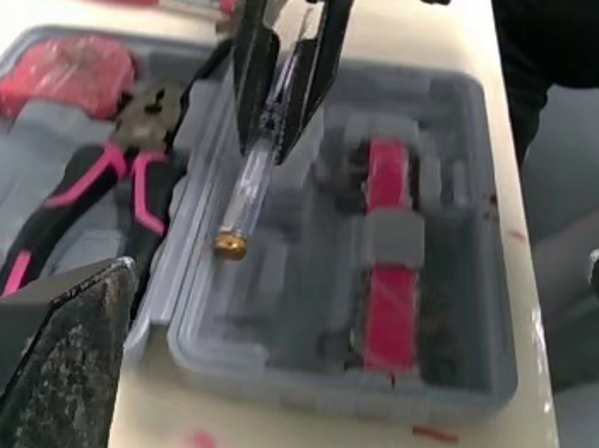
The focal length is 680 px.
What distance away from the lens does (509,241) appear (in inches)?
11.30

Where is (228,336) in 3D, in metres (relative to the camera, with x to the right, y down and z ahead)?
(-0.023, 0.039, 0.230)

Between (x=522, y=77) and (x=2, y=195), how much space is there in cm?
76.3

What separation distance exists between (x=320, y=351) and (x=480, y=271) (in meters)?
0.071

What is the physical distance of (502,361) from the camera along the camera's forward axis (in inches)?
8.89

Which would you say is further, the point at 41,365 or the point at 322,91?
the point at 322,91

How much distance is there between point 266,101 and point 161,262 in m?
0.077

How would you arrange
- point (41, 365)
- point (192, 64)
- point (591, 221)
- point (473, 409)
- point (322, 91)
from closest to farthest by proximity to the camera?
point (41, 365)
point (473, 409)
point (322, 91)
point (192, 64)
point (591, 221)

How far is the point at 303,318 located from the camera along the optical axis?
0.799 ft

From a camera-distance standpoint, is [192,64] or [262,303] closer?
[262,303]

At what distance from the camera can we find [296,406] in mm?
225

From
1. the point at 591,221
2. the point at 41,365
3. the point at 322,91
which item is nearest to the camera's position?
the point at 41,365

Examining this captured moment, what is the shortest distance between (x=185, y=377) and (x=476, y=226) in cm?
13.1

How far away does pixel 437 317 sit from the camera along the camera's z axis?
0.248 metres

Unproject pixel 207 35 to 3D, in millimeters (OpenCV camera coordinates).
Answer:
(-52, -111, 393)

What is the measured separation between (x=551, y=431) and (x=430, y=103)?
175 millimetres

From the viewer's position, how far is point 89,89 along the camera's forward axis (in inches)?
12.67

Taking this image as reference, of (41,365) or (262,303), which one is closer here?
(41,365)

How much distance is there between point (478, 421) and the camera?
0.697ft

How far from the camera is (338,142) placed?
309mm

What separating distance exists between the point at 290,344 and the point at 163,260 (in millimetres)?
56

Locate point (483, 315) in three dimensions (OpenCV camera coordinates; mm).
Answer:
(68, 34, 244)

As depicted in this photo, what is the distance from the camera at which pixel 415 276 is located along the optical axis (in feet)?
0.824
